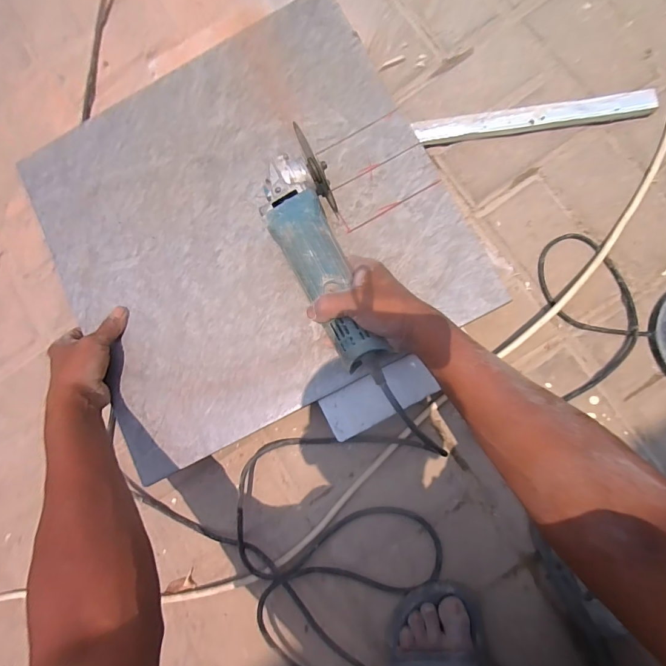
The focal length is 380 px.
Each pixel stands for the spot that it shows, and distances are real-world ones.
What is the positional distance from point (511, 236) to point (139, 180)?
0.512m

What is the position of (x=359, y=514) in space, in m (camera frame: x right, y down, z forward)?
(0.036, 0.246, 0.493)

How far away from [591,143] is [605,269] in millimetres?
178

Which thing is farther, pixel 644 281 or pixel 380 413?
pixel 644 281

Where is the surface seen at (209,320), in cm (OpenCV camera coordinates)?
(-15.5, -1.3, 48.4)

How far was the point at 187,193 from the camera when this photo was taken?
514 mm

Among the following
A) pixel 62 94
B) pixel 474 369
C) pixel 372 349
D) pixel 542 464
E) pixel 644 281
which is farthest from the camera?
pixel 62 94

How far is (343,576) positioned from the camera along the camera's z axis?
48.1 centimetres

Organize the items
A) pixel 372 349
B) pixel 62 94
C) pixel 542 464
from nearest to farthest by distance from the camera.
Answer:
1. pixel 542 464
2. pixel 372 349
3. pixel 62 94

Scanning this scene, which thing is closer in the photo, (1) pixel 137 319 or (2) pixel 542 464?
(2) pixel 542 464

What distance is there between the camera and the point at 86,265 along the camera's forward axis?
0.518 meters

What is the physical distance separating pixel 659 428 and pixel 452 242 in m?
0.356

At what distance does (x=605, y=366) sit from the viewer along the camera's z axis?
0.485 metres

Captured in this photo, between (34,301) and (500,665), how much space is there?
2.719ft

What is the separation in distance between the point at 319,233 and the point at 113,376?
31.9 centimetres

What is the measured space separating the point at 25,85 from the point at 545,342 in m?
0.903

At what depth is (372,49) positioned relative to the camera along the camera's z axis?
591mm

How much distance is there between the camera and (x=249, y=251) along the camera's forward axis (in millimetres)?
494

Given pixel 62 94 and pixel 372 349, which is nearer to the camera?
pixel 372 349

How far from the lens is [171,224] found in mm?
508

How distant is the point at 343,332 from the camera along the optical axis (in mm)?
383

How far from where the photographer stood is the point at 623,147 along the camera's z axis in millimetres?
530

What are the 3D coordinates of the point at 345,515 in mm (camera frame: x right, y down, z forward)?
(18, 248, 494)
